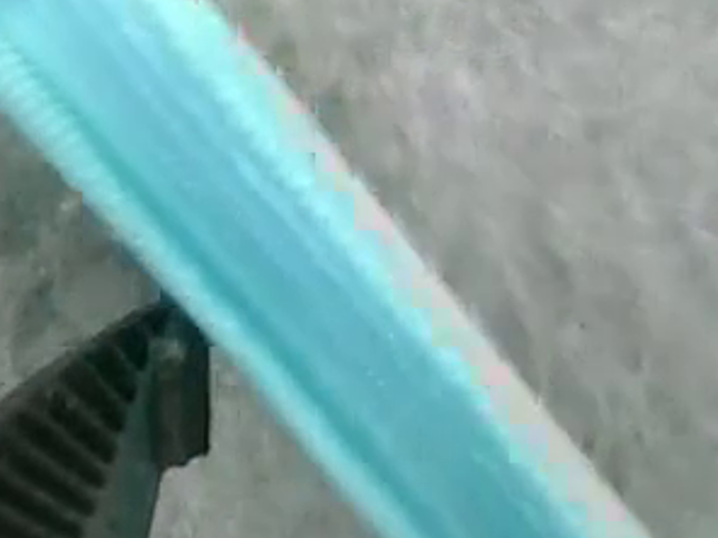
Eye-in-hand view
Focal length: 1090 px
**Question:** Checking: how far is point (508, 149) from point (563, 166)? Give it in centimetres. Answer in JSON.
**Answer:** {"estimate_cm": 1.6}

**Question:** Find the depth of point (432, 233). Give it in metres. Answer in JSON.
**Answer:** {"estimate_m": 0.253}

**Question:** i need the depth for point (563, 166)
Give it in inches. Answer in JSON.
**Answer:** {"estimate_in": 10.5}

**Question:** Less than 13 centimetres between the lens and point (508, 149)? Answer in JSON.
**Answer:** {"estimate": false}

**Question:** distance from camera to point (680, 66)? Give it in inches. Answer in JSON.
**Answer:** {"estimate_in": 11.0}

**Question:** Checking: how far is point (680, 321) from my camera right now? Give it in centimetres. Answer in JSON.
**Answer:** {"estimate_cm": 27.7}

